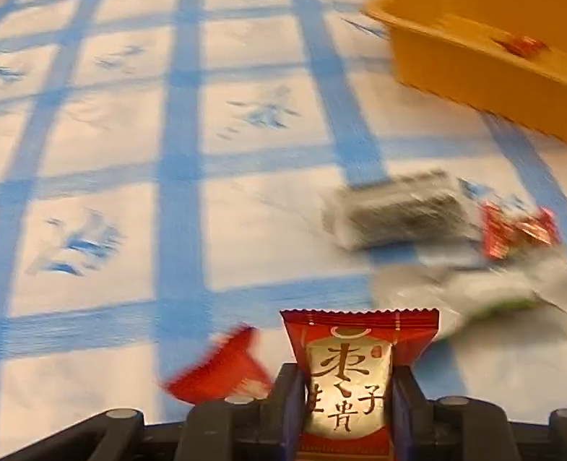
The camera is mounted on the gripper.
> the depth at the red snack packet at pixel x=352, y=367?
133 millimetres
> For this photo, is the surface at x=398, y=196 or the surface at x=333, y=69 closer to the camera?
the surface at x=398, y=196
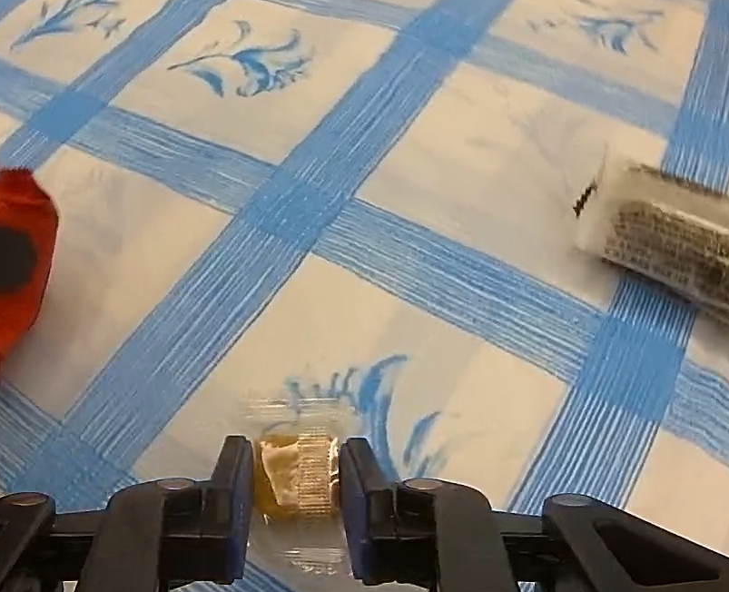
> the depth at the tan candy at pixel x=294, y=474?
144 millimetres
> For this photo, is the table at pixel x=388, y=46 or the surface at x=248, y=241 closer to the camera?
the surface at x=248, y=241
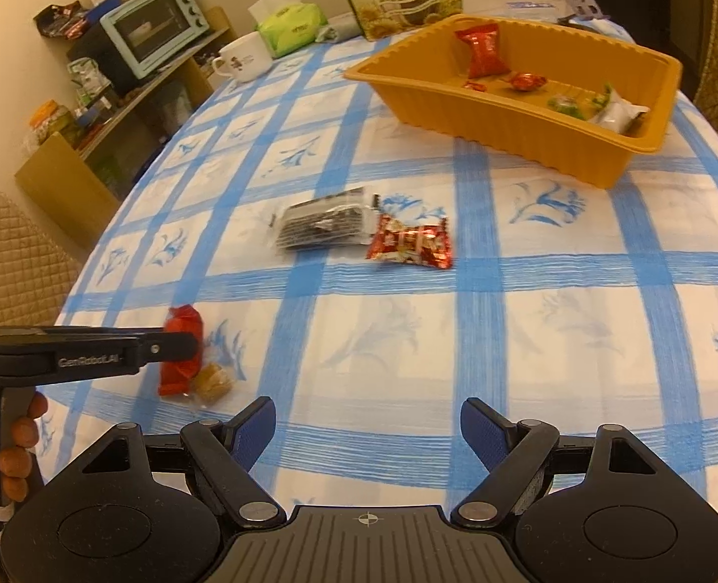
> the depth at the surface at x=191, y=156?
491 millimetres
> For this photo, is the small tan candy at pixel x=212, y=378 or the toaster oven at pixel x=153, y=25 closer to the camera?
the small tan candy
